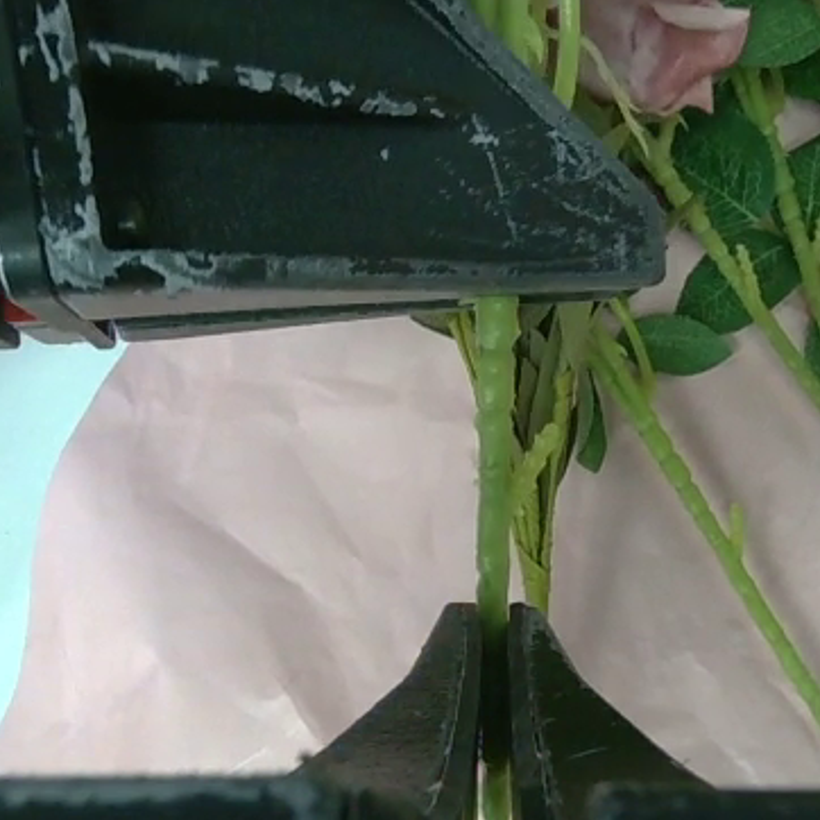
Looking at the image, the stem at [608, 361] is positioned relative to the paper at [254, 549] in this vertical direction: up.
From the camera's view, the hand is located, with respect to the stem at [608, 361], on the left.
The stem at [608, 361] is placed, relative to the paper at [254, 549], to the right in this shot.
